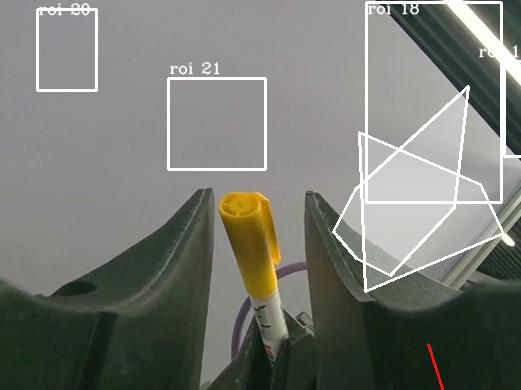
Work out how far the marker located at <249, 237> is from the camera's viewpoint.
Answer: 5.3 in
